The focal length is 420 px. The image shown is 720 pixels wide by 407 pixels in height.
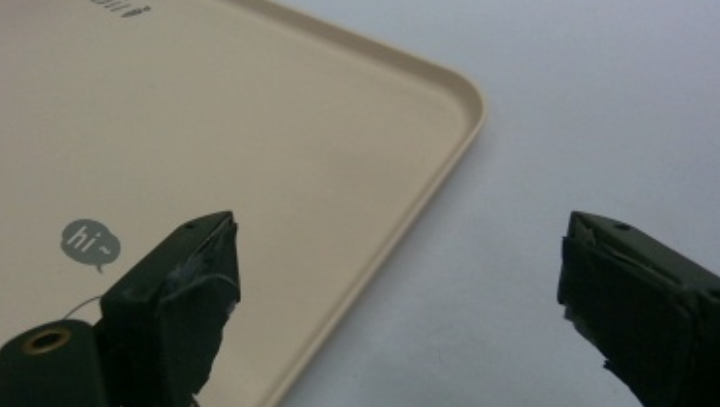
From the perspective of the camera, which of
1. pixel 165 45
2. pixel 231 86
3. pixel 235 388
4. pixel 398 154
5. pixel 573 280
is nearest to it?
pixel 573 280

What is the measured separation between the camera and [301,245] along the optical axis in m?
0.18

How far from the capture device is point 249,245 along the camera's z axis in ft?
0.60

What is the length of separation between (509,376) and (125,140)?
0.21 m

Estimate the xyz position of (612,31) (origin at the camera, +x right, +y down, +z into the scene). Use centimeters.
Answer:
(16.7, -11.4, 27.8)

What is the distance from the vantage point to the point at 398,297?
0.550 ft

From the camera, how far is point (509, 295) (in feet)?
0.55

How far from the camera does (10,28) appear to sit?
0.28 m

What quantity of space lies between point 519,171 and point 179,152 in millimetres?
170

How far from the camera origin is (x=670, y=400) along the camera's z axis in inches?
2.69

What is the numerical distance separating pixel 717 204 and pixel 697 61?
11.8cm

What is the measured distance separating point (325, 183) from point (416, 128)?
5.8cm

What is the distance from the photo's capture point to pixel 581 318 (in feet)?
0.29

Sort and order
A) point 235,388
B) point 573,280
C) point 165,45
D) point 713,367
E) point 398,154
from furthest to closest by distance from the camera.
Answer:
point 165,45 > point 398,154 > point 235,388 > point 573,280 > point 713,367

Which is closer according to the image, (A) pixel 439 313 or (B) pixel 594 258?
(B) pixel 594 258

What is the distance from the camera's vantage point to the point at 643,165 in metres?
0.21

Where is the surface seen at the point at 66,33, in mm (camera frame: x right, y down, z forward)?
(-194, -113, 280)

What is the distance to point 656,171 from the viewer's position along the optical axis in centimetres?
20.7

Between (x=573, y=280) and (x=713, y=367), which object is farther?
(x=573, y=280)

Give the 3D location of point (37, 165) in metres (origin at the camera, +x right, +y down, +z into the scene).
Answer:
(-0.161, -0.019, 0.211)

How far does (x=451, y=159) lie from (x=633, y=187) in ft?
0.29

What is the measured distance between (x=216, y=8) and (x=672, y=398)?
1.049ft

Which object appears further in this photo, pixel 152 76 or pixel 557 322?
pixel 152 76
